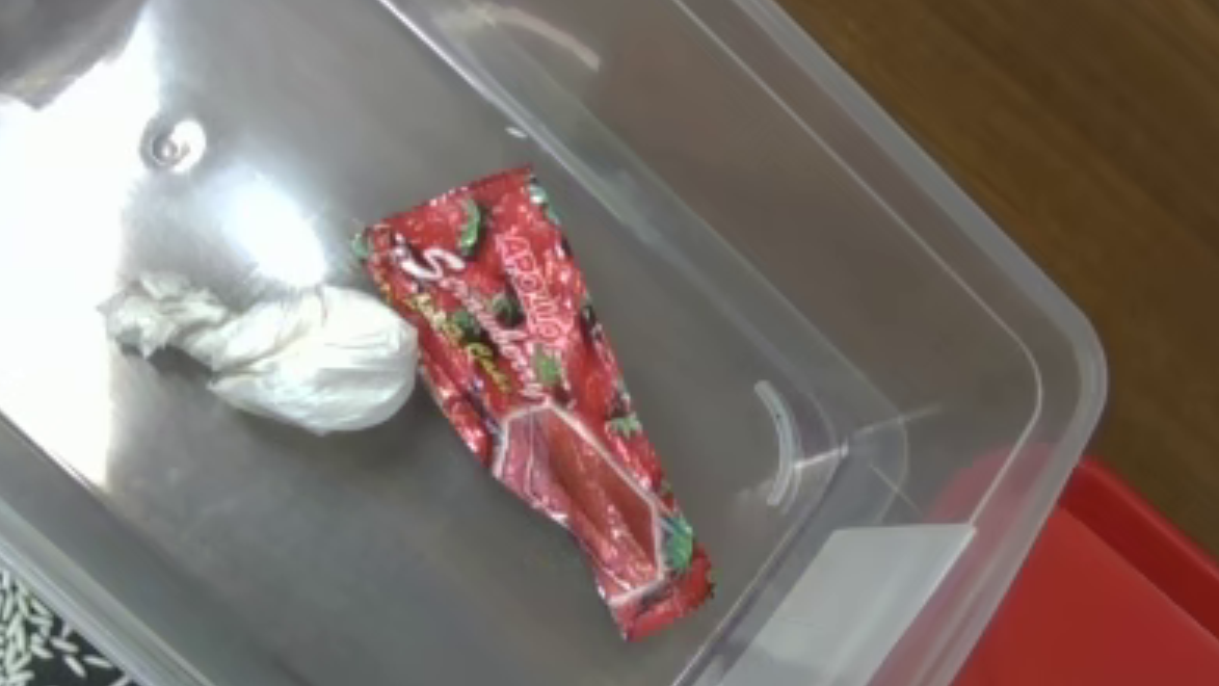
**Question:** Suppose a pointer is wrongly resting on the white tissue instead of the red-and-white wrapper. To fix it, should it slide left or right in the picture?
**Answer:** right

**Question:** Someone named the side of the white tissue that the red-and-white wrapper is on and got it right. Which side did they name, right or left?
**Answer:** right

